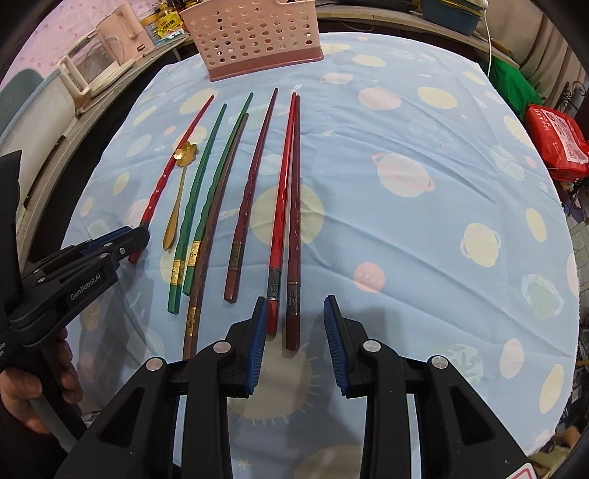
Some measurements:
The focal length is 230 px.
Of the spot at pixel <330, 246> and the spot at pixel <270, 118>, the camera is closer to the spot at pixel <330, 246>.
Between the spot at pixel <237, 436> and the spot at pixel <330, 246>, the distance is 14.1cm.
The range from the camera to the spot at pixel <282, 196> is 16.3cm.
The camera is separated from the spot at pixel <233, 189> by 17.5cm.
Between the spot at pixel <356, 70> and the spot at pixel <237, 436>, the one lying at greater depth is the spot at pixel <356, 70>.
Between the spot at pixel <360, 299> and the spot at pixel <270, 118>, the distance is 19.1cm.
From the lens, the spot at pixel <360, 299> is about 12.9cm away.
